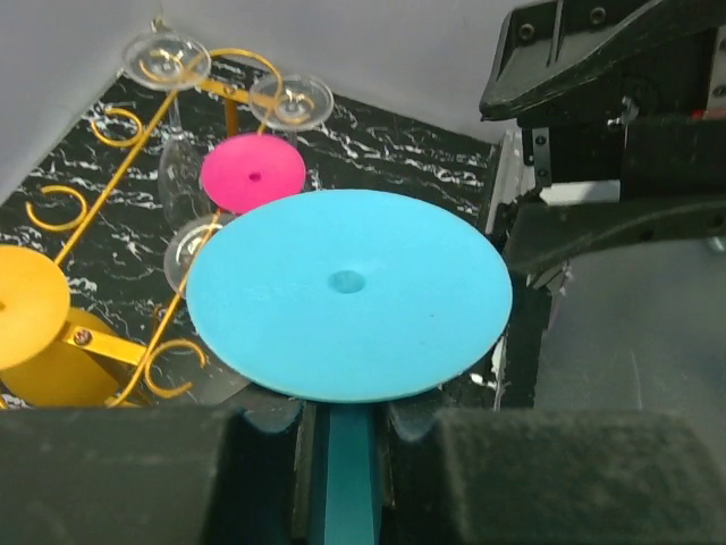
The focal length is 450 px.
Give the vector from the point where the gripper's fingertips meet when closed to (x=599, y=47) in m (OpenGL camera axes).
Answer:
(0.097, 0.108, -0.022)

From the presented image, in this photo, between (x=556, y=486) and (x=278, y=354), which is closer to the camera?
(x=556, y=486)

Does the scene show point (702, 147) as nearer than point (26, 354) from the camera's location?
Yes

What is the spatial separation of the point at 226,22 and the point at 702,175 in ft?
2.94

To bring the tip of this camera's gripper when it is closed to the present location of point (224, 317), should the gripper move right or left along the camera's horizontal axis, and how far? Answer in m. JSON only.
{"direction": "left", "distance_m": 0.026}

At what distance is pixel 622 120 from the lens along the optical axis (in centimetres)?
22.6

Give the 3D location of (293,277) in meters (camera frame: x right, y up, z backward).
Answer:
(-0.014, 0.000, -0.105)

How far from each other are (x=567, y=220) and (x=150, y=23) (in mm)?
975

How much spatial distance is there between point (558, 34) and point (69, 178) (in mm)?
736

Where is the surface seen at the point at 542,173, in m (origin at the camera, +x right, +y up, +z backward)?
(0.110, 0.059, -0.258)

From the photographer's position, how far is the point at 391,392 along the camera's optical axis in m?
0.09

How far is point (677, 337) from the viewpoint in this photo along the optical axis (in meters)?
0.71

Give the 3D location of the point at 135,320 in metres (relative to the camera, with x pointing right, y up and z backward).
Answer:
(-0.297, -0.061, -0.600)

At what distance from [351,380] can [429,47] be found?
2.686 ft

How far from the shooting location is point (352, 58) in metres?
0.84

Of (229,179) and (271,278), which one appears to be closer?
(271,278)

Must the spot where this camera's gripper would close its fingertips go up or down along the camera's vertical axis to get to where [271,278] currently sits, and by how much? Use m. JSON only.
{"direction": "up", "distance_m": 0.018}

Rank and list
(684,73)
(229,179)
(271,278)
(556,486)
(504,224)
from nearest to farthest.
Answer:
(556,486)
(271,278)
(684,73)
(229,179)
(504,224)

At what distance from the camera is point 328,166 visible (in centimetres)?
77.8

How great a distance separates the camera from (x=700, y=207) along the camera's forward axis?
0.21m

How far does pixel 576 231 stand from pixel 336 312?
0.16 metres

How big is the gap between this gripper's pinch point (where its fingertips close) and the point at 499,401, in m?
0.53

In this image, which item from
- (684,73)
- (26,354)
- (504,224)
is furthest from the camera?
(504,224)

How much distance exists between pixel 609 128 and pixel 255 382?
0.24 metres

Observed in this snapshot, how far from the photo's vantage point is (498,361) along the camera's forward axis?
0.65 m

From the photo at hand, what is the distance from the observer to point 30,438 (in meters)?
0.03

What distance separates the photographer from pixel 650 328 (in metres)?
0.71
